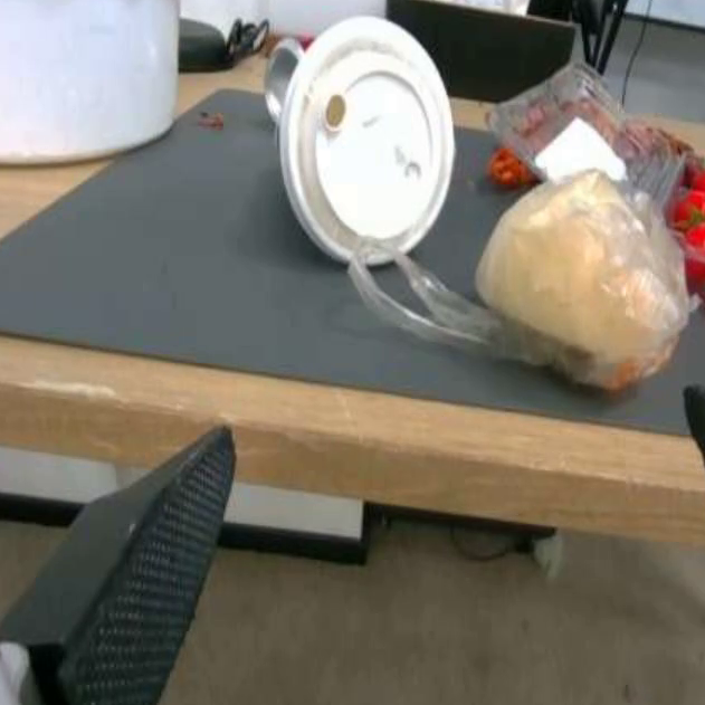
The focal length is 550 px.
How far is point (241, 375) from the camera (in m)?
0.209
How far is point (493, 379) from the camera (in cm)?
22.5
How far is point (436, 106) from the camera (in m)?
0.273
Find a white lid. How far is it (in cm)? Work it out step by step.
Location: (368, 141)
Opposite edges: (280, 149), (452, 125)
Size in the image = √((452 − 280)² + (149 − 125)²) = 174 px
Real size ≈ 8.7 cm
Depth = focal length × real size ÷ size in the image = 550 × 8.7 ÷ 174 = 27.5 cm
